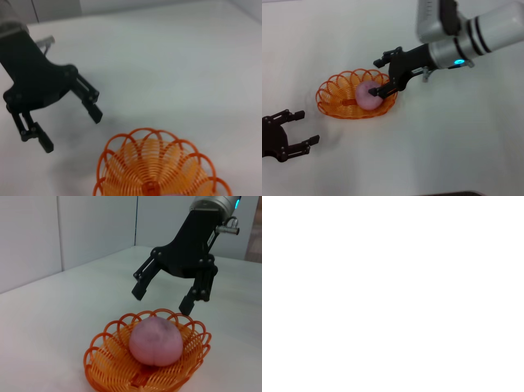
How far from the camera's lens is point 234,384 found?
0.272 metres

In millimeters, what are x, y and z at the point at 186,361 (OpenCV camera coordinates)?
(66, 76, 286)

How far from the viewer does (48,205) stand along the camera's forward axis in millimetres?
507

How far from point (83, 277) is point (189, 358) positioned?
1.136ft

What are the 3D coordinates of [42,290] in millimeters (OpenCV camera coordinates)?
(-170, -10, 498)

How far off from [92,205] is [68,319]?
34.4cm

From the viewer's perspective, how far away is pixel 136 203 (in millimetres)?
787

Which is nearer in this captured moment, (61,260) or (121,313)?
(121,313)

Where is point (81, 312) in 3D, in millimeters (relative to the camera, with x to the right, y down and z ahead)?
(-78, 28, 418)

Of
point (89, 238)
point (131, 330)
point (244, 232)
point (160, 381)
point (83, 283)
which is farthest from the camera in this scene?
point (244, 232)

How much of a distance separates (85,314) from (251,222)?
55.3cm

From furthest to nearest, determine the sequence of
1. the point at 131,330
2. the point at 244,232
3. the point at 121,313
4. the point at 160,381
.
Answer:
the point at 244,232
the point at 121,313
the point at 131,330
the point at 160,381

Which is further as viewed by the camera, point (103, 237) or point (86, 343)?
point (103, 237)

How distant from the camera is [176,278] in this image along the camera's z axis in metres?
0.573

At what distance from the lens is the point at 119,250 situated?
775mm

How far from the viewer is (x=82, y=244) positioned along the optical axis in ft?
2.039

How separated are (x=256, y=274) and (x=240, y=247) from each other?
0.497ft

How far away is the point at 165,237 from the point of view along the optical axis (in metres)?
0.797

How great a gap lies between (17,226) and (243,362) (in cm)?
43.1

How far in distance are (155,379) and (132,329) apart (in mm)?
74

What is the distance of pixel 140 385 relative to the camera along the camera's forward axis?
0.857 feet

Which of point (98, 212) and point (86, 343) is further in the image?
point (98, 212)

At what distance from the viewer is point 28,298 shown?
1.509 feet
